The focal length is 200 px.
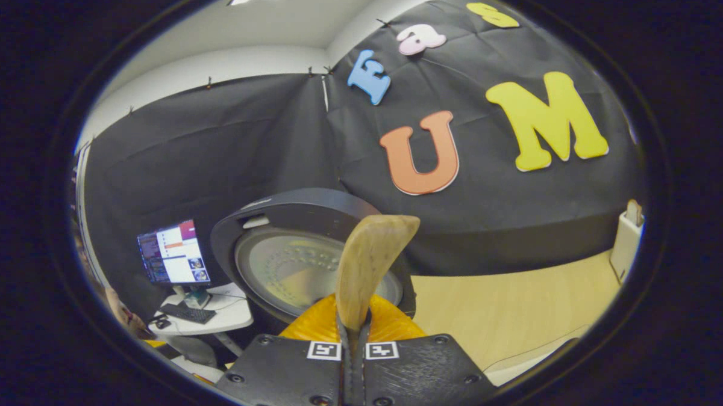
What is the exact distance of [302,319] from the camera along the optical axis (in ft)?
0.298

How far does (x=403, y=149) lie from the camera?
0.815 m

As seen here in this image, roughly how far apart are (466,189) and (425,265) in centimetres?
41.8

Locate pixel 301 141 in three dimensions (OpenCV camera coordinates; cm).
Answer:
(-32.4, -39.6, 101.7)

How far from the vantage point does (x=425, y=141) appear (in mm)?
728

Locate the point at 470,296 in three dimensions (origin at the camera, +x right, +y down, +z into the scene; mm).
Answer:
(321, 297, 447)

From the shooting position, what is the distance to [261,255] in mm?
182

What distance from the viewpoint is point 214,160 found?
92.3 cm

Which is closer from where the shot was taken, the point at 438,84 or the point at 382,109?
the point at 438,84

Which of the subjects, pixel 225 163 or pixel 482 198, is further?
pixel 225 163

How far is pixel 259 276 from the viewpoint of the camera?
19.8 centimetres

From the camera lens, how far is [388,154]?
0.880 meters

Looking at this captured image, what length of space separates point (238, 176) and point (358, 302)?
1115mm

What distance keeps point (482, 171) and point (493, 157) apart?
2.72 inches

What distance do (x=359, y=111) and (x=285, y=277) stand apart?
3.319 ft

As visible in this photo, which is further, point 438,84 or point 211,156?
point 211,156

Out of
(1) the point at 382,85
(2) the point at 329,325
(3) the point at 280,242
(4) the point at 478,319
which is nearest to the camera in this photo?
(2) the point at 329,325

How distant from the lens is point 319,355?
55 millimetres

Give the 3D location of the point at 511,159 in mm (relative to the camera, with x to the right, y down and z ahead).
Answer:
(479, -170, 484)

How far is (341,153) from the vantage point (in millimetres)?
1065

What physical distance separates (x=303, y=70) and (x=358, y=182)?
1.015 m

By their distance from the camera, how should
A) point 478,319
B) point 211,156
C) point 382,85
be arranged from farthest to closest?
point 211,156 > point 382,85 > point 478,319

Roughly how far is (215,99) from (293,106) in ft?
1.946
